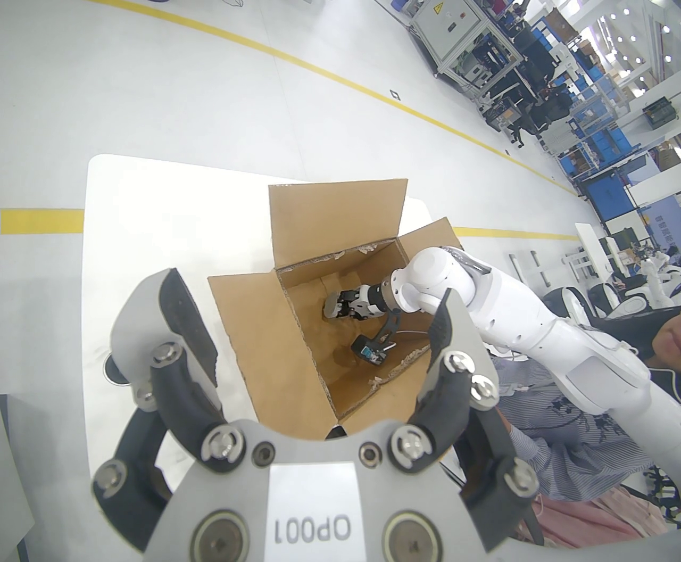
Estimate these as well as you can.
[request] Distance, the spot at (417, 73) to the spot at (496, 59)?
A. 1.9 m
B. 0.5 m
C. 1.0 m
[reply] A.
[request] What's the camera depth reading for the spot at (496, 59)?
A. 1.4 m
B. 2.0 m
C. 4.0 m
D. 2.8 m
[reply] C.
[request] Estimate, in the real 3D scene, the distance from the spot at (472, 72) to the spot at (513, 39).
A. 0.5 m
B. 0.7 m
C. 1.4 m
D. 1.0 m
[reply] B.
